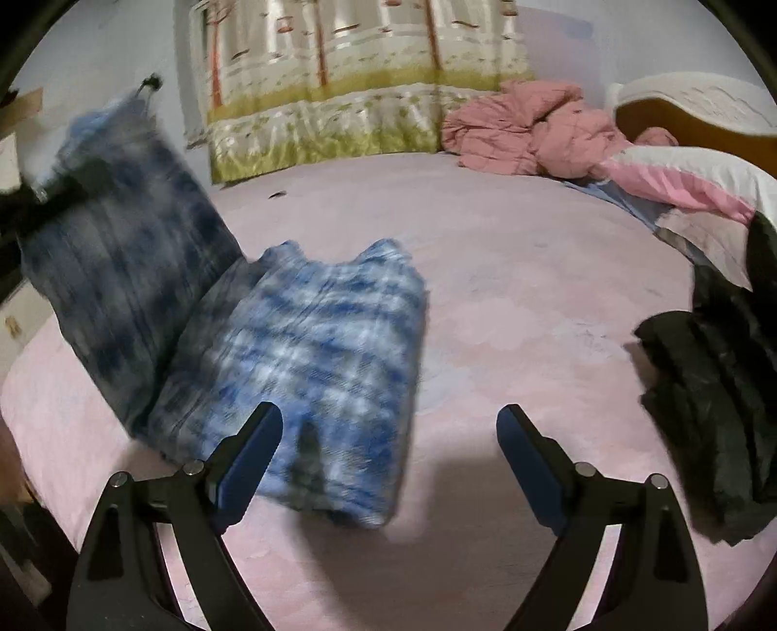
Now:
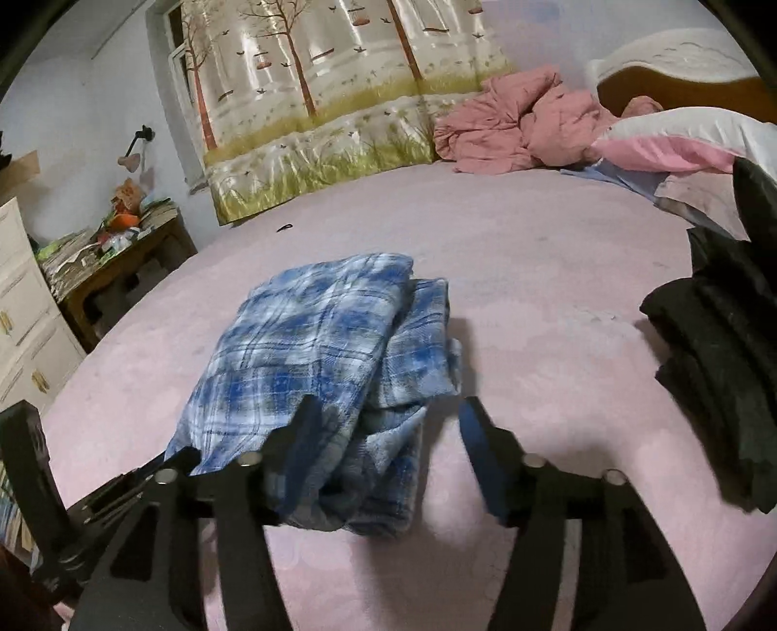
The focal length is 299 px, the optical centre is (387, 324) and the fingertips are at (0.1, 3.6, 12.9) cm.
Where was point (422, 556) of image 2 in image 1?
[397, 554]
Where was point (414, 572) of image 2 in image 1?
[390, 570]
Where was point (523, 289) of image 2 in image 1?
[516, 291]
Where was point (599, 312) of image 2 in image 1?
[589, 327]
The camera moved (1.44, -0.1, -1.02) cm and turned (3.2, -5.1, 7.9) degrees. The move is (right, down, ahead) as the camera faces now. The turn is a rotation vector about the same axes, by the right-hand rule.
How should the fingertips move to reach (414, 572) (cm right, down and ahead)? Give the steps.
Match in image 1: (390, 570)
Lens distortion: large, but it has little effect on this depth
Corrected for the turn = (390, 570) rotated by (-3.2, 5.1, -7.9) degrees = (455, 597)
Disparity in x = 455 - 414 = 41 px
Pixels from centre = 455 - 387 = 68 px
Depth = (focal length · move right - pixels from centre · move ahead) / disparity = (299 · 1.44 - 68 · (-1.02)) / 41 = (430.56 - (-69.36)) / 41 = 499.92 / 41 = 12.2 cm
Right of the camera ≈ 1.5 cm
Down from the camera ≈ 13.7 cm
Offset = (right, down, depth) - fingertips = (1.5, 13.7, 12.2) - (0.1, 3.6, 12.9) = (1.4, 10.1, -0.7) cm
Between the fingers? no
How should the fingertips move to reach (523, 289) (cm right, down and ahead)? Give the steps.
Match in image 1: (516, 291)
Lens distortion: small
Corrected for the turn = (516, 291) rotated by (-3.2, 5.1, -7.9) degrees = (543, 287)
Disparity in x = 543 - 523 = 20 px
Pixels from centre = 543 - 387 = 156 px
Depth = (focal length · move right - pixels from centre · move ahead) / disparity = (299 · 1.44 - 156 · (-1.02)) / 20 = (430.56 - (-159.12)) / 20 = 589.68 / 20 = 29.5 cm
Right of the camera ≈ 14.5 cm
Down from the camera ≈ -3.7 cm
Offset = (right, down, depth) - fingertips = (14.5, -3.7, 29.5) - (0.1, 3.6, 12.9) = (14.4, -7.3, 16.6) cm
Between the fingers? no
